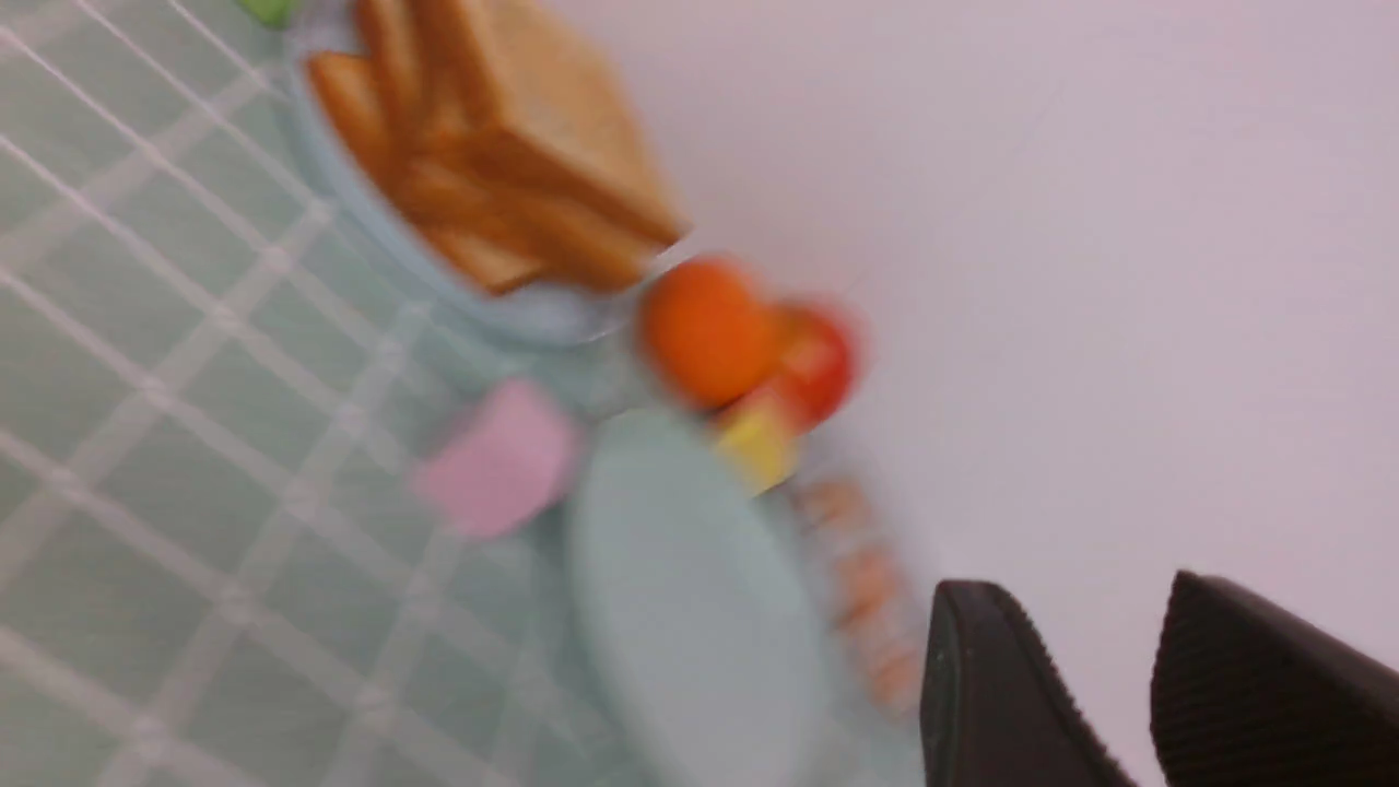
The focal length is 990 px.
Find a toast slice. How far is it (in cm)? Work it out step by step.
Location: (342, 72)
Endpoints: (334, 52), (380, 189)
Span in pixels = sqrt((380 - 334)^2 + (189 - 52)^2) = 145 px
Real span: about 5.5 cm
Depth = focal length * real span / span in pixels = 990 * 5.5 / 145 = 37.6 cm
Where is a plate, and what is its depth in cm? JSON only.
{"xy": [551, 315], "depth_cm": 45.2}
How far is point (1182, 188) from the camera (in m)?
0.56
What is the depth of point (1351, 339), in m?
0.60
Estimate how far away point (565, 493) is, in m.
0.38
